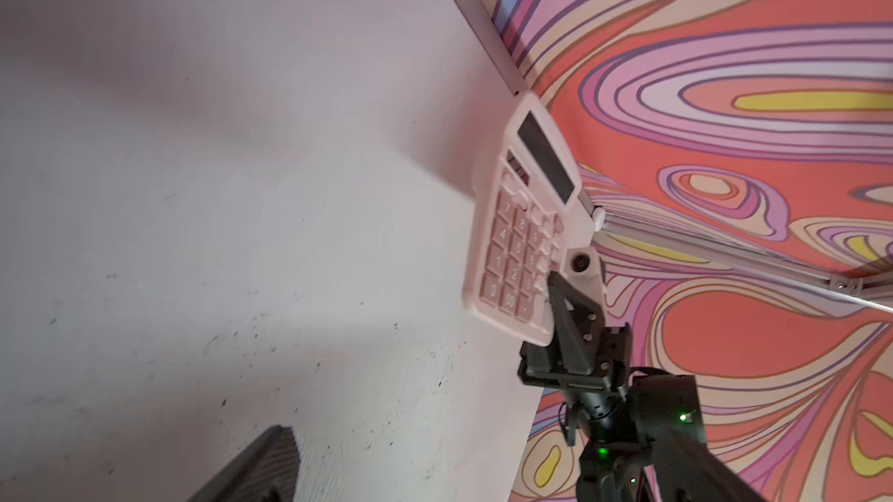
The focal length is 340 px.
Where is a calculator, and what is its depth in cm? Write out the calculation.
Location: (534, 222)
Endpoints: (486, 320), (560, 133)
Size in pixels = √((560 - 486)² + (320 - 133)²) = 201 px
Real size ≈ 15.1 cm
Distance = focal length · real size / size in pixels = 340 · 15.1 / 201 = 25.5 cm
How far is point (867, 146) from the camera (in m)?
0.291
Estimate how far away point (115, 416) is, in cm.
12.9
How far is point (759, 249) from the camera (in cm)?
62.6
